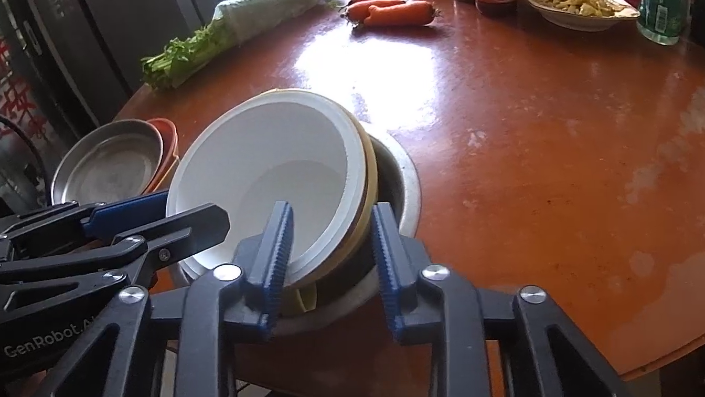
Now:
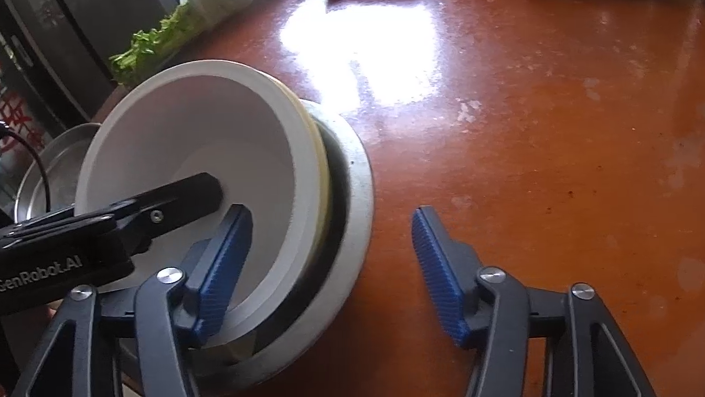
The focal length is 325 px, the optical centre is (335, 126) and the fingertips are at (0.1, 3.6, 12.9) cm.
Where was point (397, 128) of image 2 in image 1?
[422, 148]
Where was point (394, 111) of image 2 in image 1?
[419, 135]
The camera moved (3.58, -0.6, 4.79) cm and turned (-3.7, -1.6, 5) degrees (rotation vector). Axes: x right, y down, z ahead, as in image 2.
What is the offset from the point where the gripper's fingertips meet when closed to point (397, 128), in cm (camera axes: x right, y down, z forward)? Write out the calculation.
Match in image 1: (422, 148)
Lens distortion: too large to triangulate
Depth by eye ≈ 18.4 cm
Right of the camera = (x - centre x) × depth / focal length = (397 - 335) × 18.4 / 325 = 3.5 cm
Down from the camera = (y - centre y) × depth / focal length = (128 - 126) × 18.4 / 325 = 0.1 cm
From the fingertips = (right, down, depth) - fingertips = (3.5, 0.1, 18.4) - (0.1, 3.6, 12.9) = (3.4, -3.5, 5.5) cm
Between the fingers? no
